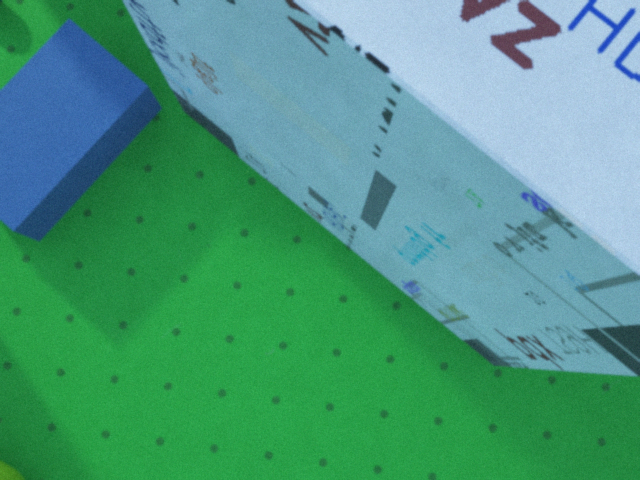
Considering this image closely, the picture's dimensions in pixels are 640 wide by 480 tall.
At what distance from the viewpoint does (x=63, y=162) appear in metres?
0.317

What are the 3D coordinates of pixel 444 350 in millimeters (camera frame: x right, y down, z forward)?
(51, 45, 338)

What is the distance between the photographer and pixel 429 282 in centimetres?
27.6

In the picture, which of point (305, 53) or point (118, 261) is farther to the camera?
point (118, 261)

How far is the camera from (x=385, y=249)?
0.282m

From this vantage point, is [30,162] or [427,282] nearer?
[427,282]

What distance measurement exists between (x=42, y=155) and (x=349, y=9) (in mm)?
213

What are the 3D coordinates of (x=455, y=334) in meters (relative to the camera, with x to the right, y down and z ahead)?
(0.055, 0.038, 0.338)

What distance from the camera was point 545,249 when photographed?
15.4cm

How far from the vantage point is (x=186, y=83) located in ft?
0.929

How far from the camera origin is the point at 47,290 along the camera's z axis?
1.116 feet

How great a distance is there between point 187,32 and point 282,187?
0.408ft

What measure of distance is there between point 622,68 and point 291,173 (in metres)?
0.164

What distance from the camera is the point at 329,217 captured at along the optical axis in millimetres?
311

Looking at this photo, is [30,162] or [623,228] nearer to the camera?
[623,228]

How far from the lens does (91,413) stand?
334 millimetres

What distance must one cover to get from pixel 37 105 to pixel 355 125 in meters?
0.188
